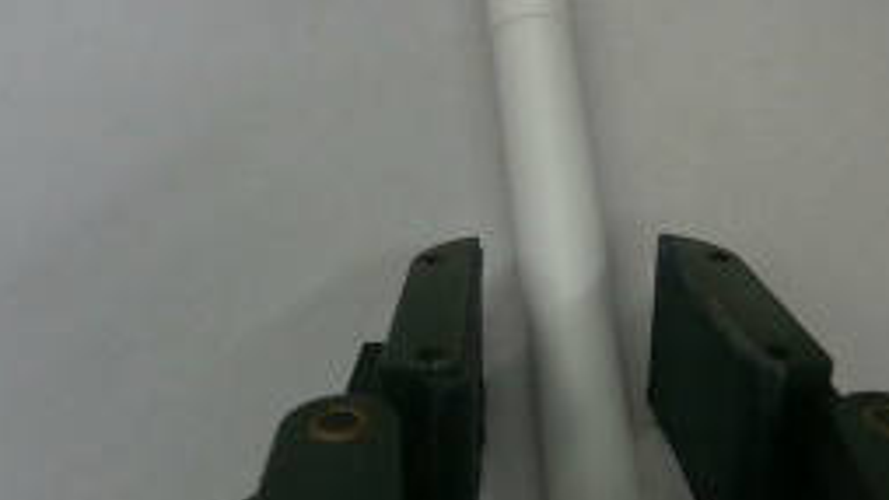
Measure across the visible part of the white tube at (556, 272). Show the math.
True size: about 1.0 cm
Opposite edges: (522, 277), (605, 265)
Size in pixels = sqrt((605 - 522)^2 + (277 - 265)^2) = 84 px
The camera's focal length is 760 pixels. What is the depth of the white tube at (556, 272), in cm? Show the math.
Distance = focal length * true size / size in pixels = 760 * 1.0 / 84 = 9.0 cm
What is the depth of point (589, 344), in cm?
9.2
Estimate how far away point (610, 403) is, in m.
0.09
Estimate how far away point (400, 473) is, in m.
0.06
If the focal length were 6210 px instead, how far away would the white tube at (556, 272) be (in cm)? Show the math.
Distance = focal length * true size / size in pixels = 6210 * 1.0 / 84 = 73.9 cm
